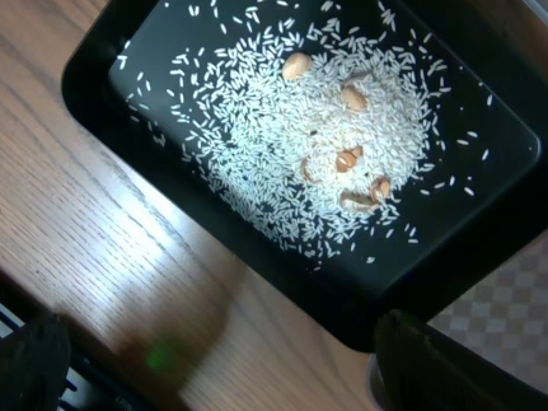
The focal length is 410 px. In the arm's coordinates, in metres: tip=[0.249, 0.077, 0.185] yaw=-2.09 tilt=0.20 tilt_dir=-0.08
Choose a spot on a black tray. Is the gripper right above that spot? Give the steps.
Black tray: pixel (541, 173)
Spot straight below the gripper: (241, 161)
Gap right in the picture ≈ 0.188 m
Gap up in the picture ≈ 0.000 m
Picture right, in the arm's axes = (cos(yaw), sin(yaw)) = (cos(-2.09), sin(-2.09)) = (-0.496, -0.868)
Picture up, in the arm's axes = (-sin(yaw), cos(yaw)) = (0.868, -0.496)
Move = gap right × picture right + gap up × picture up = 0.188 × (-0.496, -0.868) + 0.000 × (0.868, -0.496) = (-0.093, -0.163) m
Goal = tip + move = (0.249, 0.077) + (-0.093, -0.163) = (0.156, -0.086) m
Length of the move = √((-0.093)² + (-0.163)²) = 0.188 m
Lined up (within 0.02 m)? 0.188 ≥ 0.02, so no
